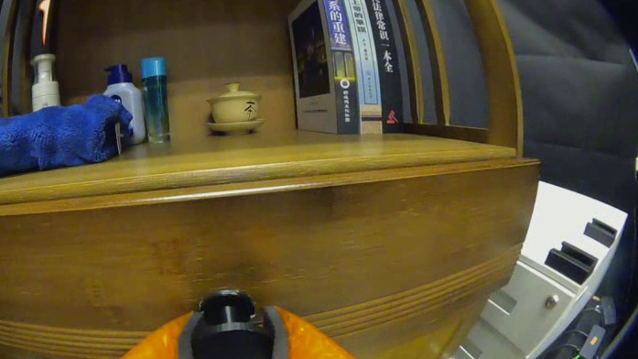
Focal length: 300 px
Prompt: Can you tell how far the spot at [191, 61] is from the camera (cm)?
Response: 45

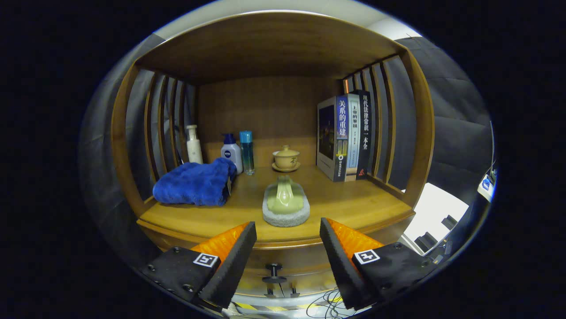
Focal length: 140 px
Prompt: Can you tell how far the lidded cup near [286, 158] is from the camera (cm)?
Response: 42

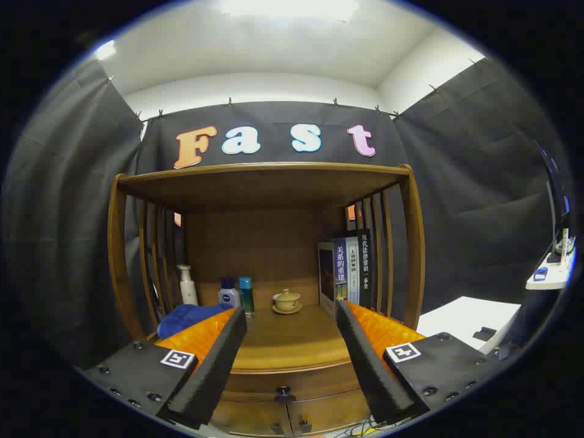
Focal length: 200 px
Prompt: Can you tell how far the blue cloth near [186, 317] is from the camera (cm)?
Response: 36

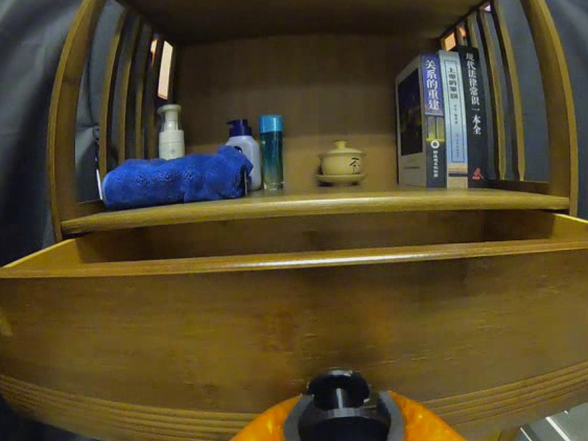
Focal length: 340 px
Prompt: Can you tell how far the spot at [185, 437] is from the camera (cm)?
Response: 15

